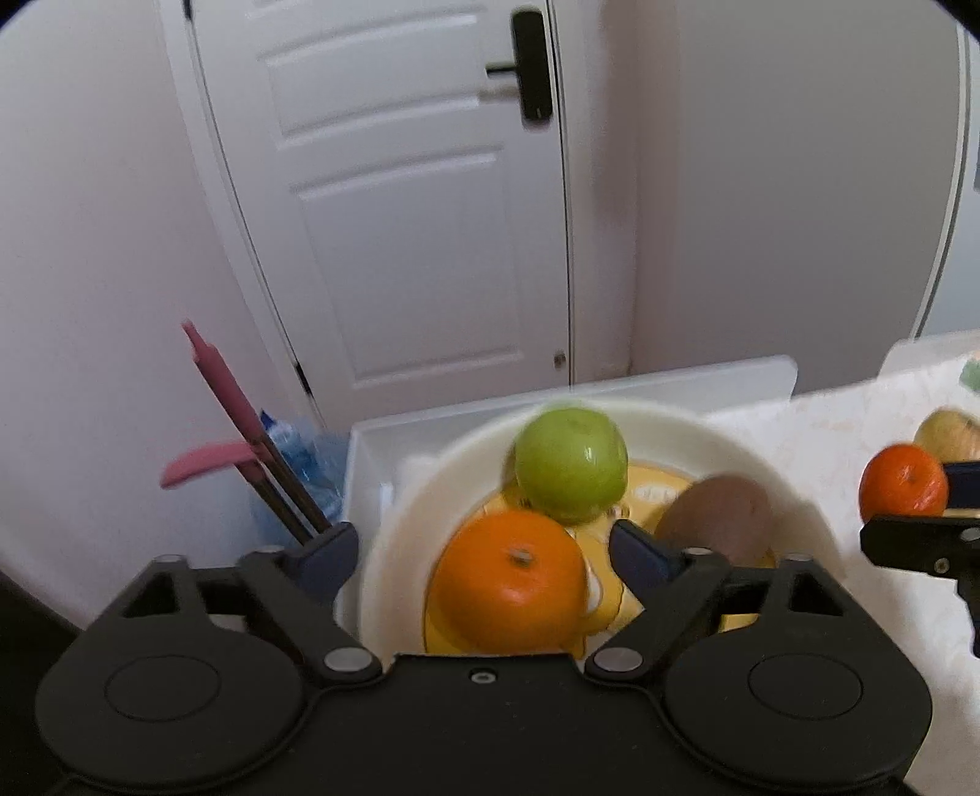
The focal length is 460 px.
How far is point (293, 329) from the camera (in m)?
1.102
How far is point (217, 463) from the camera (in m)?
0.343
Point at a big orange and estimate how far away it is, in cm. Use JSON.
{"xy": [508, 584], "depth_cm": 14.4}
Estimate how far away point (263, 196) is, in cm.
86.1
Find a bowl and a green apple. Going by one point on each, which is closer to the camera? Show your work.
Bowl: at (665, 438), depth ≈ 22.4 cm
Green apple: at (569, 454), depth ≈ 18.7 cm
Compare the depths: 18.7 < 22.4
Closer: green apple
